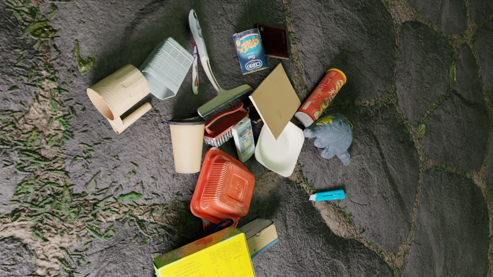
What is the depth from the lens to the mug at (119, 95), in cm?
77.8
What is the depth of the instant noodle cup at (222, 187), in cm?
91.4
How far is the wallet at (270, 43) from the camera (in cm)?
105.5
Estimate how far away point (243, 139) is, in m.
0.94
